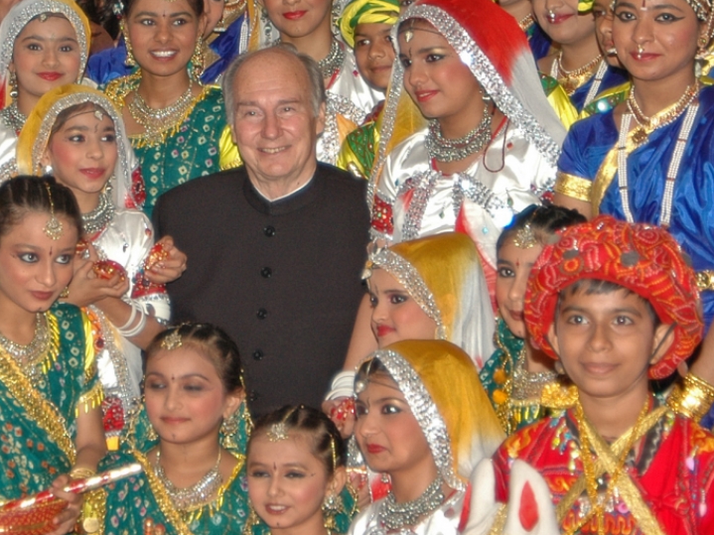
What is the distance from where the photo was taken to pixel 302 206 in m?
4.56

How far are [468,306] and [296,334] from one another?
54 cm

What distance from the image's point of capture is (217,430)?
4036mm

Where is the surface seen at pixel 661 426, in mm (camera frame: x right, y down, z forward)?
(622, 325, 3163)

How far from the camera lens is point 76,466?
4.13m

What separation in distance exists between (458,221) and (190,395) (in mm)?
1042

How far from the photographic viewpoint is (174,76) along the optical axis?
5175mm

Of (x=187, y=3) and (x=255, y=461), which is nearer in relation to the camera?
(x=255, y=461)

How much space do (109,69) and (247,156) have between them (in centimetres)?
141

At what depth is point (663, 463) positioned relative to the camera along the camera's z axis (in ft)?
10.3

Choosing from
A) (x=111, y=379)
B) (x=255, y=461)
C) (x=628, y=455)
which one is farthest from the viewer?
(x=111, y=379)

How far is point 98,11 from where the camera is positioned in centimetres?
614

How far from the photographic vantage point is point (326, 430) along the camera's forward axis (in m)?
3.80

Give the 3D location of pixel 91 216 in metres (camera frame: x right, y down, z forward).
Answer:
(-0.82, -0.16, 4.69)

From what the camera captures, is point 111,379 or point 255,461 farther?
point 111,379

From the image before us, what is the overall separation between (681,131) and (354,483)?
1.35 m

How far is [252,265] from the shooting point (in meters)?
4.51

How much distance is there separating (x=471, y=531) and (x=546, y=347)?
70 cm

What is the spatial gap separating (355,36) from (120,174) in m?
1.03

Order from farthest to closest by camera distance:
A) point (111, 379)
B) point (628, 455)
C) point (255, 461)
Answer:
point (111, 379), point (255, 461), point (628, 455)

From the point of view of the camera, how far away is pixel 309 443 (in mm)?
3750

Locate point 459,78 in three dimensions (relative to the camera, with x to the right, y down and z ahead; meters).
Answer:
(0.30, -0.56, 4.58)

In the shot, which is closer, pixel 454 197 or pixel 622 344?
pixel 622 344
